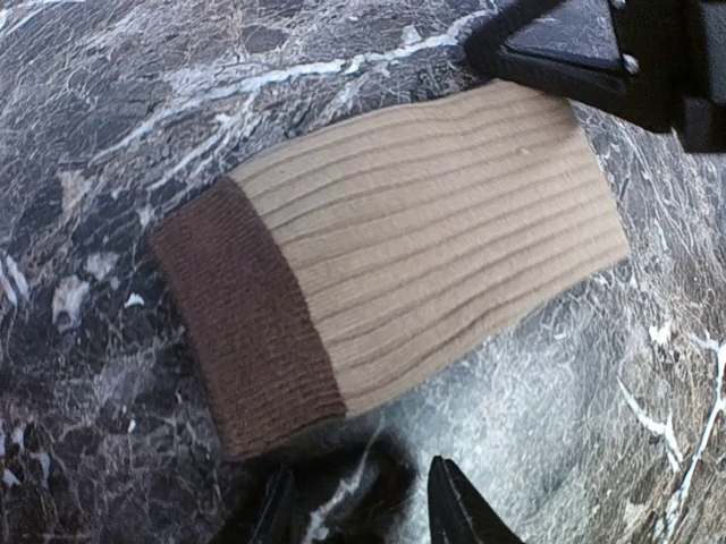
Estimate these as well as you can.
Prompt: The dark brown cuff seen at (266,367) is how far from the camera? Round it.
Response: 0.09 m

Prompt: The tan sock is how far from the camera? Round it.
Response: 0.10 m

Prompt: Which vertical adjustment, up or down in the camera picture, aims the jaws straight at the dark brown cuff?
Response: up

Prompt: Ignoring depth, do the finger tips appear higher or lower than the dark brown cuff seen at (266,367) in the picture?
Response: lower

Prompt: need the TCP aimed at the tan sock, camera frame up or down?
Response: up

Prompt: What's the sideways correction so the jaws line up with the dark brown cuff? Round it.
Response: left 0.02 m

